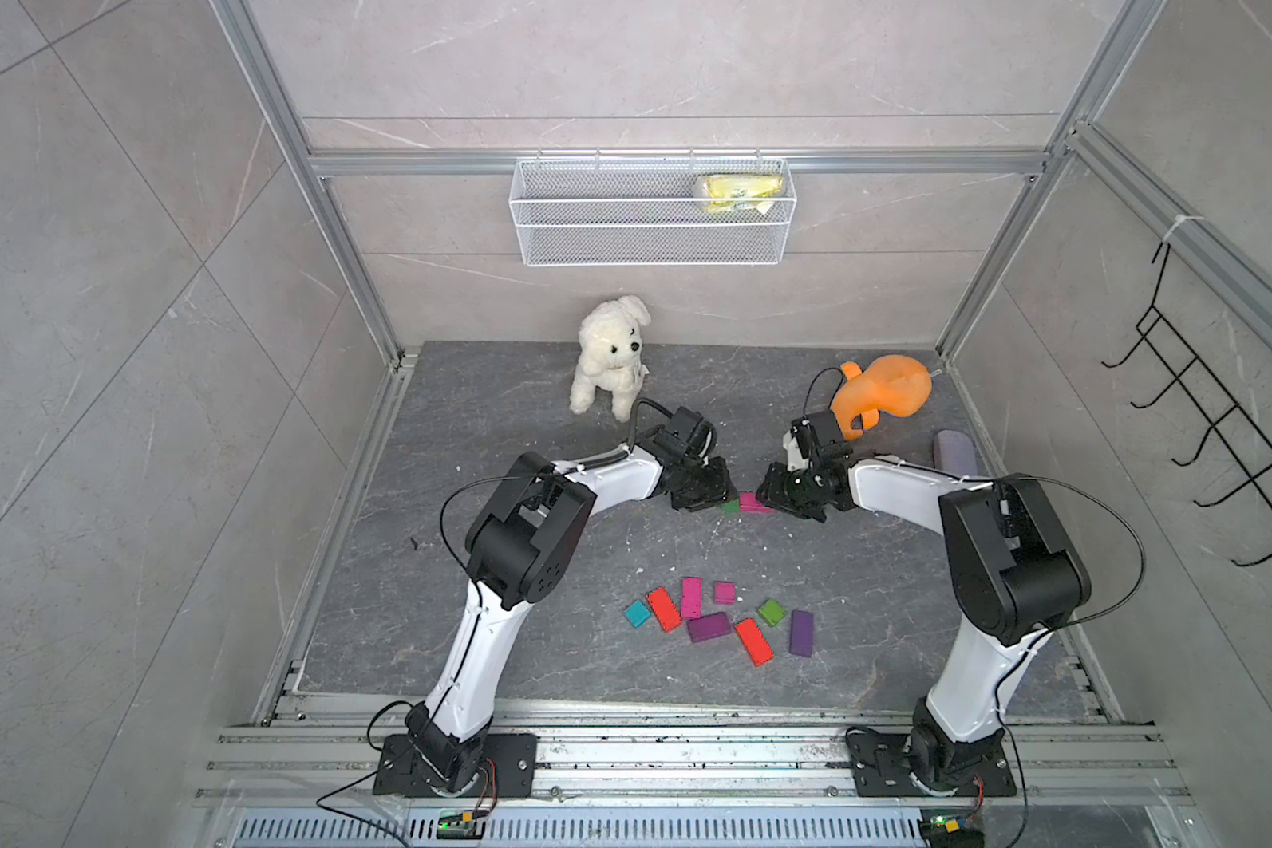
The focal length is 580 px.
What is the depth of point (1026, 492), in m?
0.534
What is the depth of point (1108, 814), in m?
0.721
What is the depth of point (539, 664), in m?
0.836
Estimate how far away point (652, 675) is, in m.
0.827
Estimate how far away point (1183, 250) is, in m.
0.702
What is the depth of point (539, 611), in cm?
88.3
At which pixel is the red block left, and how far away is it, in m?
(669, 616), 0.871 m
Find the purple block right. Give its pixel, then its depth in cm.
(801, 627), 87.0 cm
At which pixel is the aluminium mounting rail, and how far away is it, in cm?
(1083, 743), 78.4 cm
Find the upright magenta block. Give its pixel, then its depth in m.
(690, 587), 0.888 m
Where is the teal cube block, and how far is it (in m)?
(637, 614), 0.869 m
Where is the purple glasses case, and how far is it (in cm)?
(954, 452), 103.5 cm
